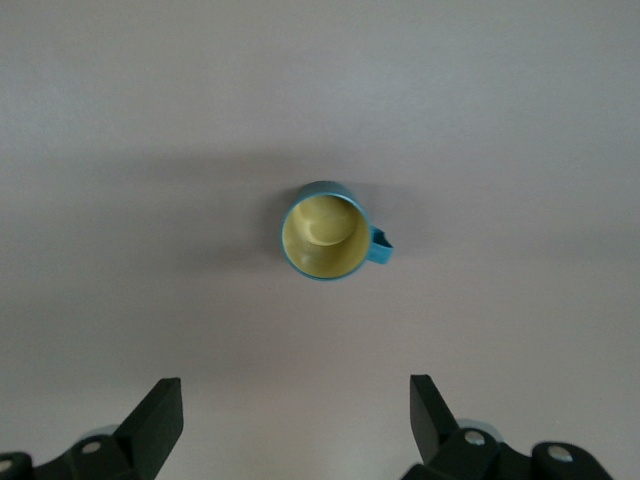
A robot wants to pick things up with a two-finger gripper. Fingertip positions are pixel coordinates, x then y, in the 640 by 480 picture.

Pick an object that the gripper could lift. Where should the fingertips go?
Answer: [[277, 232], [347, 180]]

